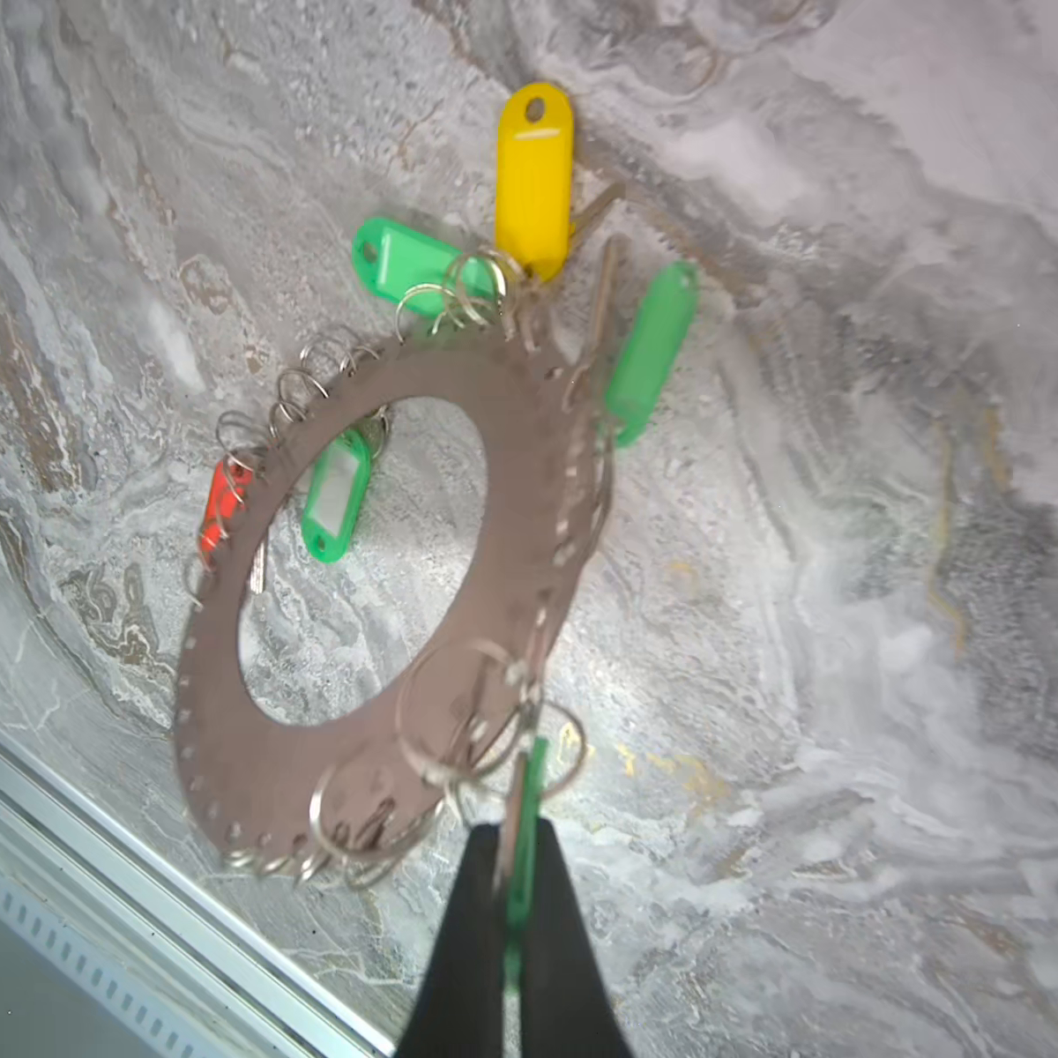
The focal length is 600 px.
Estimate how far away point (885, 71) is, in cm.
14.3
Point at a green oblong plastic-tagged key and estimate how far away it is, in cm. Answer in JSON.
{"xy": [673, 295], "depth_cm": 16.1}
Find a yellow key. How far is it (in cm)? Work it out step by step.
Pixel: (537, 122)
Edges: (497, 180), (571, 182)
Size in the image = √((571 − 497)² + (182 − 180)²) = 74 px
True size ≈ 2.0 cm
Distance from the camera = focal length × true size ÷ size in the image = 600 × 2.0 ÷ 74 = 16.2 cm
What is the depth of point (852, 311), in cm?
15.7
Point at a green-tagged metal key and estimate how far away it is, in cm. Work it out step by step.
Pixel: (343, 465)
Edges: (320, 560), (353, 426)
Size in the image = √((353 − 320)² + (560 − 426)²) = 138 px
True size ≈ 4.8 cm
Distance from the camera = focal length × true size ÷ size in the image = 600 × 4.8 ÷ 138 = 20.9 cm
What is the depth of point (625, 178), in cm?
16.4
